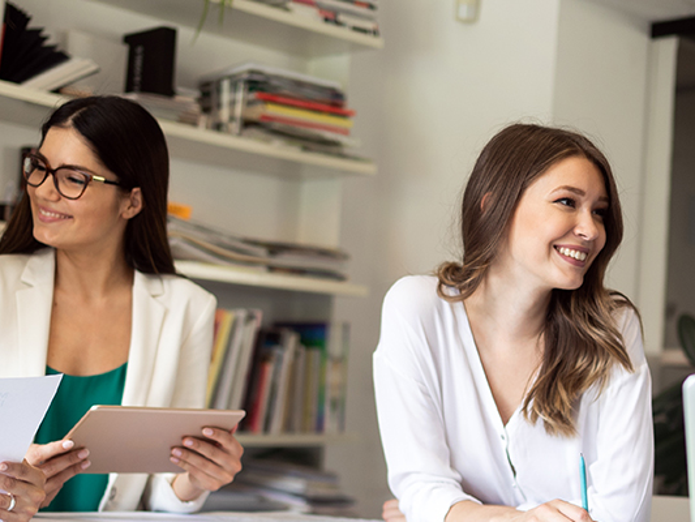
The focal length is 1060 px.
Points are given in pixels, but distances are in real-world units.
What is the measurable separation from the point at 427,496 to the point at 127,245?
0.89 m

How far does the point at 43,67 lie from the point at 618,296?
144 cm

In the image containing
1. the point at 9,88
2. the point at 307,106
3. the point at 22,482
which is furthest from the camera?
the point at 307,106

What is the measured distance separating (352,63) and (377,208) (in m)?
0.47

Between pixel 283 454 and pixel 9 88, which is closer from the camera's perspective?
pixel 9 88

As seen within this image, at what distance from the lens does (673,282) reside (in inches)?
126

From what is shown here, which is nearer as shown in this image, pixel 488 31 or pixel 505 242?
pixel 505 242

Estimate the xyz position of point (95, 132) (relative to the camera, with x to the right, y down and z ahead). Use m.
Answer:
(-0.46, -0.24, 2.02)

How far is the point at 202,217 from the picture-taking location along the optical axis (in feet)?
10.1

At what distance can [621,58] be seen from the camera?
10.5 ft

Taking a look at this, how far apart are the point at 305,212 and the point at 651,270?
3.57 feet

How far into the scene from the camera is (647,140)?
3283mm

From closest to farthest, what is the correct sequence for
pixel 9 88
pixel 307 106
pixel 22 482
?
pixel 22 482 → pixel 9 88 → pixel 307 106

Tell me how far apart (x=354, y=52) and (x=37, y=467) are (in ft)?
6.32

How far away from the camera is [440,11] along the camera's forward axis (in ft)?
11.1

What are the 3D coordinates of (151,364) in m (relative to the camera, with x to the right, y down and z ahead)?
(-0.37, 0.20, 2.05)

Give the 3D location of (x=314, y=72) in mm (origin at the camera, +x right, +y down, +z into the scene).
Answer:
(-98, -582, 3307)

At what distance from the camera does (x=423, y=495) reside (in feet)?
5.15

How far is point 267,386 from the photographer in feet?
9.48

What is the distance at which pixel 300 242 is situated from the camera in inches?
130

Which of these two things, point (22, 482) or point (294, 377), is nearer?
point (22, 482)

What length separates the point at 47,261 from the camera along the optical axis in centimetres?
207

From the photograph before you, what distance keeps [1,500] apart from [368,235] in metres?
2.04
